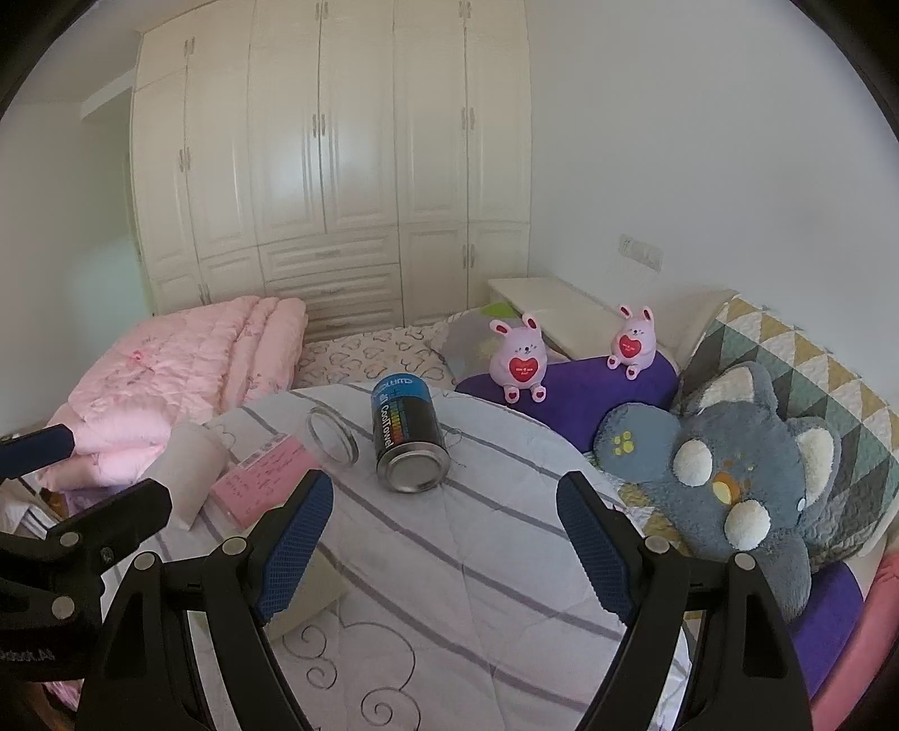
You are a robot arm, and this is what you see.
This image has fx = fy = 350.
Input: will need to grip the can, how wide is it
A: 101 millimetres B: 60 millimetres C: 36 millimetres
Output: B
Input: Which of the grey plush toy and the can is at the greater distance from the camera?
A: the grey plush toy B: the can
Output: A
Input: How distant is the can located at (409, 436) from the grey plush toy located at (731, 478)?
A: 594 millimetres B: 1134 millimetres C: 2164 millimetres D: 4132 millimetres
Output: A
